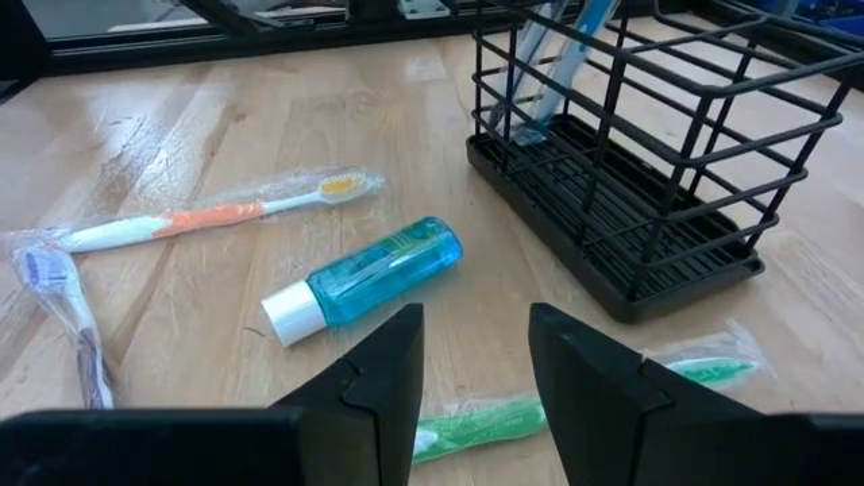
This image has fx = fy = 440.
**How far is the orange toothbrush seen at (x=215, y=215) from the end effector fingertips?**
0.198 metres

